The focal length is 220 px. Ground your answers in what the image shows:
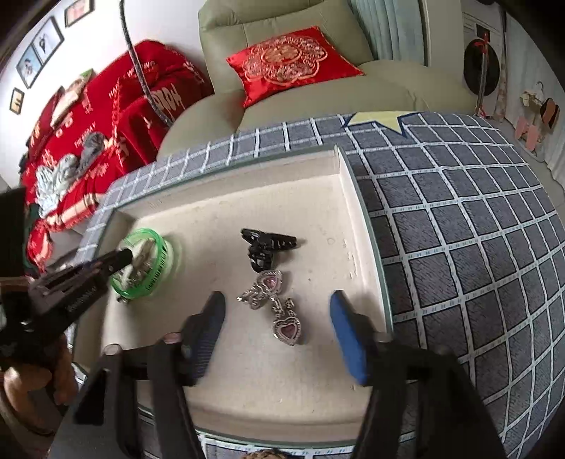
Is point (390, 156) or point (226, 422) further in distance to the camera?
point (390, 156)

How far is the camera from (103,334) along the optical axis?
6.77 inches

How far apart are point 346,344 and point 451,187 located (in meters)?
0.19

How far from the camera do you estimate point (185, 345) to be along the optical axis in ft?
0.23

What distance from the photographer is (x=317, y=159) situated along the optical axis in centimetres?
18.4

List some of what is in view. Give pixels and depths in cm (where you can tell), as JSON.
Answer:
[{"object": "bangle", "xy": [161, 272]}, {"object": "grey checked cloth", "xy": [459, 247], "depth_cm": 12.9}]

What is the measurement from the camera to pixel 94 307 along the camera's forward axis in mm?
183

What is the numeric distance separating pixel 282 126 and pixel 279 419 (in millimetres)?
325

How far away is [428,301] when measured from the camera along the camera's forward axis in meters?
0.12

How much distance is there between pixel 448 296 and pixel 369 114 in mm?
253

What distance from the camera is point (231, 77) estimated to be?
2.429ft

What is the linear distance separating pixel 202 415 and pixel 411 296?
0.569 feet

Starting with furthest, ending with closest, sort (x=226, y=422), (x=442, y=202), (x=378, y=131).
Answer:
(x=378, y=131) > (x=442, y=202) > (x=226, y=422)

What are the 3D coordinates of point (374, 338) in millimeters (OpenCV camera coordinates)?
(39, 38, 73)

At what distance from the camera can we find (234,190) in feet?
0.71

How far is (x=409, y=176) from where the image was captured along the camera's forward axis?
0.18 meters

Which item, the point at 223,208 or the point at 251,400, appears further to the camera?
the point at 223,208

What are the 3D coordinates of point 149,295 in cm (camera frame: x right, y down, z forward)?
(-12.3, 5.2, 18.0)
